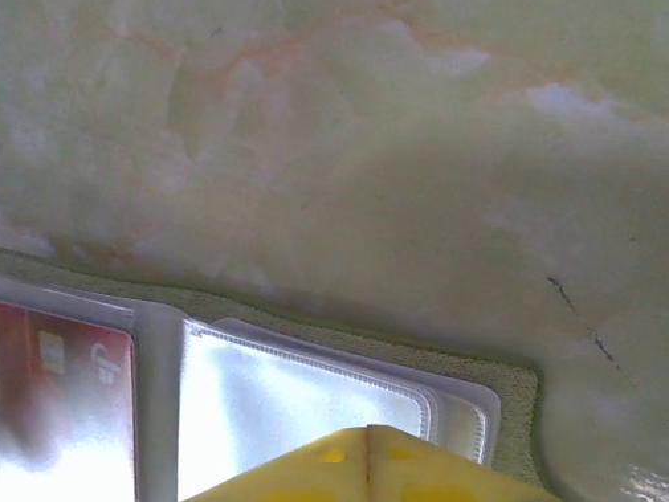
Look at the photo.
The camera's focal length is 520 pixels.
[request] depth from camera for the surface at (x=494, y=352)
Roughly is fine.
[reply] 98 mm
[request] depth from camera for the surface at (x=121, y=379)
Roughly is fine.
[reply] 129 mm
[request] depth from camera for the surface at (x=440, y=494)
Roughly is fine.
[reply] 70 mm
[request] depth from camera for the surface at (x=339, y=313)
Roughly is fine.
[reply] 113 mm
